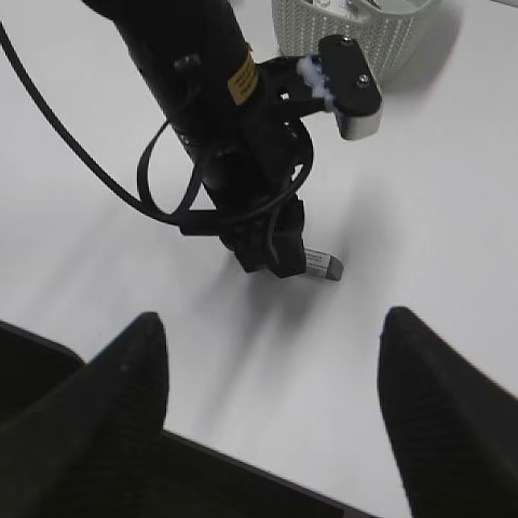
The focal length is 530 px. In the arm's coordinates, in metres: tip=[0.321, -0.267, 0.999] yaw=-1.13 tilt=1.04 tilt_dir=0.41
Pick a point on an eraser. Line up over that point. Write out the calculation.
Eraser: at (322, 266)
Going straight down, the gripper lands at: (252, 510)
Offset right in the picture ≈ 0.049 m
Offset up in the picture ≈ 0.156 m
Picture right, in the arm's axes = (cos(yaw), sin(yaw)) = (cos(-1.13), sin(-1.13)) = (0.427, -0.904)
Picture up, in the arm's axes = (-sin(yaw), cos(yaw)) = (0.904, 0.427)
Move = offset right × picture right + offset up × picture up = 0.049 × (0.427, -0.904) + 0.156 × (0.904, 0.427) = (0.162, 0.022) m
New position = tip + move = (0.321, -0.267) + (0.162, 0.022) = (0.483, -0.245) m
Length of the move = √(0.162² + 0.022²) = 0.163 m
Lined up before moving (within 0.02 m)? 0.163 ≥ 0.02, so no
